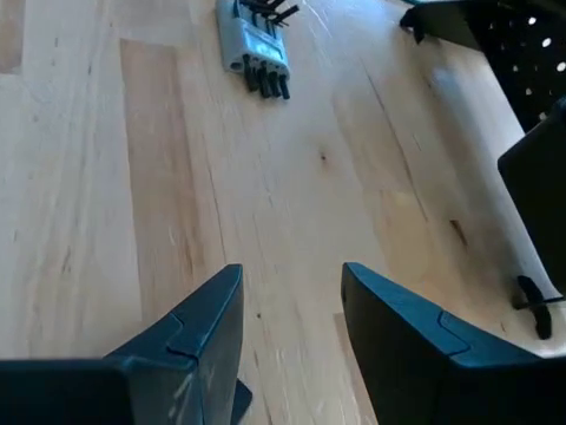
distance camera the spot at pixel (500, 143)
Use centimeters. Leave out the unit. 33.4
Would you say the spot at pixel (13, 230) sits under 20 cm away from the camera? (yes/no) yes
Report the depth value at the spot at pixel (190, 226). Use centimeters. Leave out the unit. 17.1
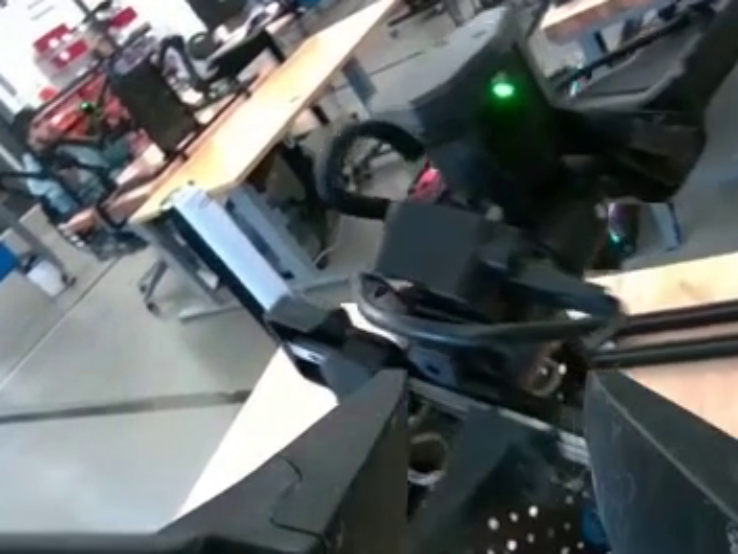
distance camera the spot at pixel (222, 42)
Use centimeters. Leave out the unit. 457.7
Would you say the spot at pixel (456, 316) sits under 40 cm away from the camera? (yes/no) yes
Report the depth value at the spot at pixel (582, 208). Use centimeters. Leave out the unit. 30.2
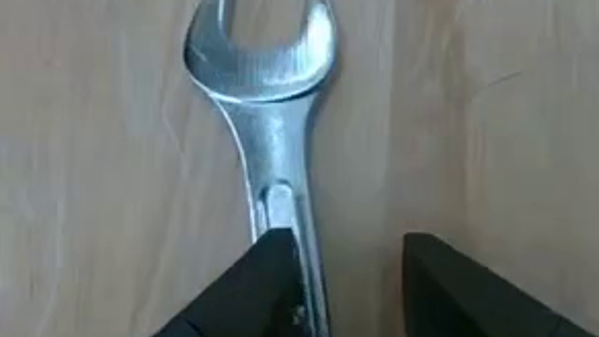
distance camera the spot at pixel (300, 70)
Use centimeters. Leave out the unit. 10.7
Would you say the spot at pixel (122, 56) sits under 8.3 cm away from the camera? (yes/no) no
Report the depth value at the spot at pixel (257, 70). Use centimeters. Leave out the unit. 10.8
